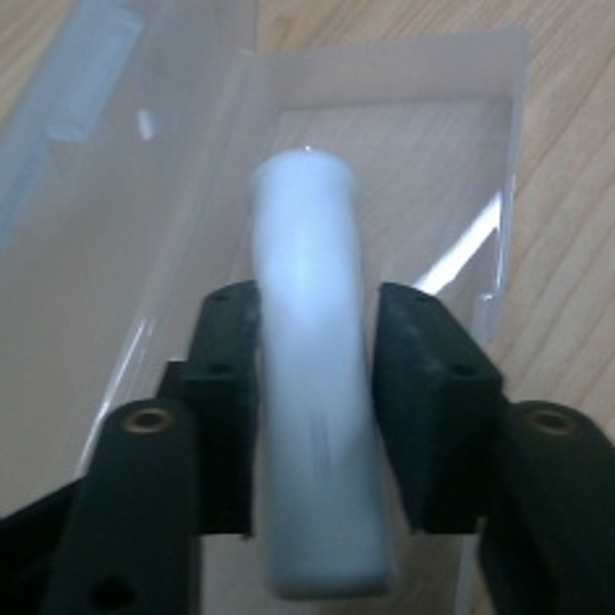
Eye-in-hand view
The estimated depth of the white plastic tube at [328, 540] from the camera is 8 centimetres.
